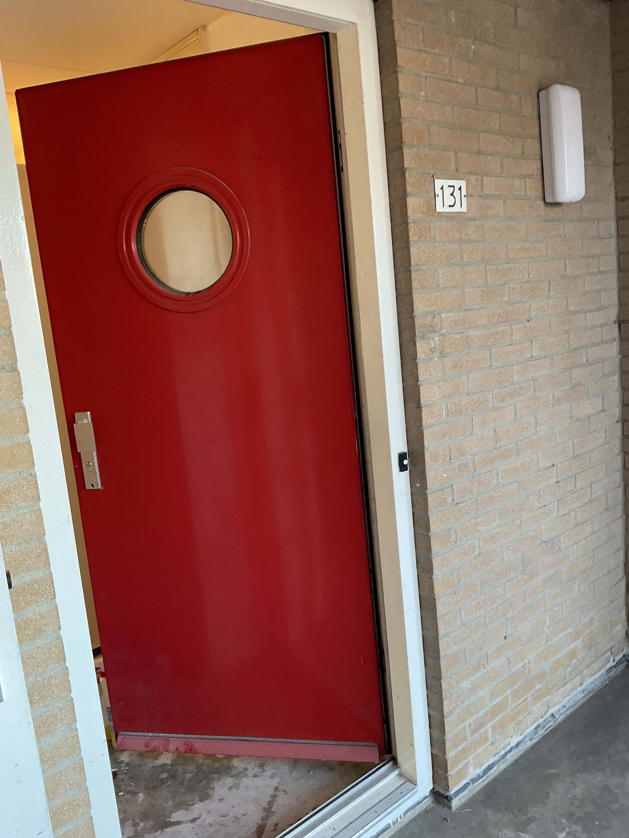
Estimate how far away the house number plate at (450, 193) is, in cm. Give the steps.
Edge pixels: (449, 179), (449, 211)
Actual size ≈ 8.8 cm
Apparent size = 211 - 179 = 32 px
Focal length ≈ 700 px
Distance = focal length · actual size / apparent size = 700 · 8.8 / 32 = 192.5 cm
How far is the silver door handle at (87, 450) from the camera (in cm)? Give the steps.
Edge pixels: (81, 412), (92, 489)
Actual size ≈ 24.2 cm
Apparent size = √((92 - 81)² + (489 - 412)²) = 78 px
Distance = focal length · actual size / apparent size = 700 · 24.2 / 78 = 217.2 cm
